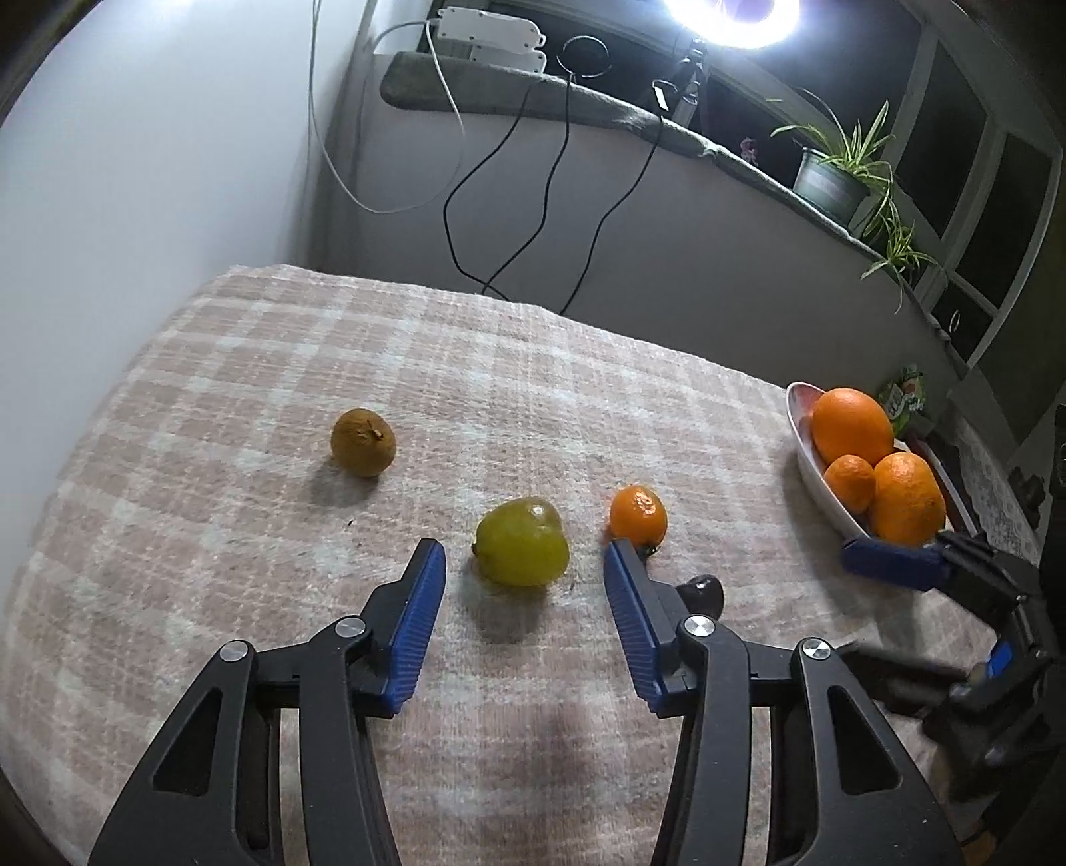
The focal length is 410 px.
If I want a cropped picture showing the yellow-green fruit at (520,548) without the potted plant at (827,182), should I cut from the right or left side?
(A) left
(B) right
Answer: B
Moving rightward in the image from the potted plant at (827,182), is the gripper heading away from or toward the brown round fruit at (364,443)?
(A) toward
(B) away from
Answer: B
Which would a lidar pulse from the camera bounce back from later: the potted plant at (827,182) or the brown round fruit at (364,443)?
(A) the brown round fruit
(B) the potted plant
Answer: B
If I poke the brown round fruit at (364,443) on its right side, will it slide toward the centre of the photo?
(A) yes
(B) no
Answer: B
